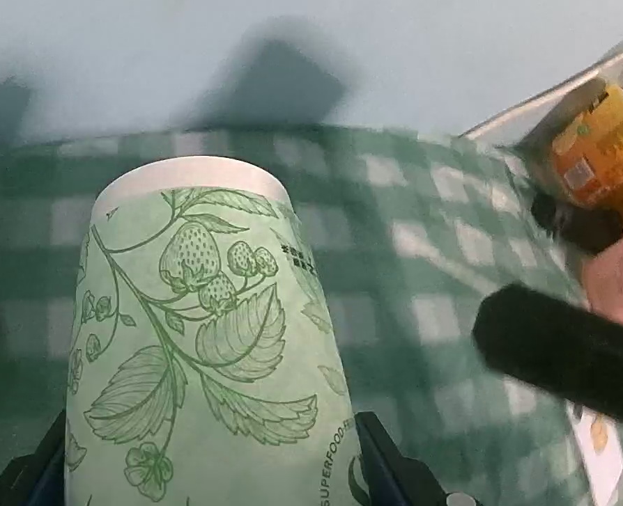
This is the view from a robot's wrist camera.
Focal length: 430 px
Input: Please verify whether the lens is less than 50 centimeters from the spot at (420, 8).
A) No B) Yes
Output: B) Yes
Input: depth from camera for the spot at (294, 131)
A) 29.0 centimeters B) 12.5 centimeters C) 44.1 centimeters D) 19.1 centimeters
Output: A) 29.0 centimeters
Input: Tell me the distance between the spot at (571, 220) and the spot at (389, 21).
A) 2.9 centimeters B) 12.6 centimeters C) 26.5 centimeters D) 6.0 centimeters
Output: C) 26.5 centimeters
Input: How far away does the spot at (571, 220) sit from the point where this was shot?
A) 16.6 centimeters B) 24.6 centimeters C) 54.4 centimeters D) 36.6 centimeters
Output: D) 36.6 centimeters
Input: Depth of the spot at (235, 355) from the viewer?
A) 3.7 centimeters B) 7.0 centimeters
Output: B) 7.0 centimeters
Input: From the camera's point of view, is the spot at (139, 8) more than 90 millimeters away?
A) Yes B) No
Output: A) Yes
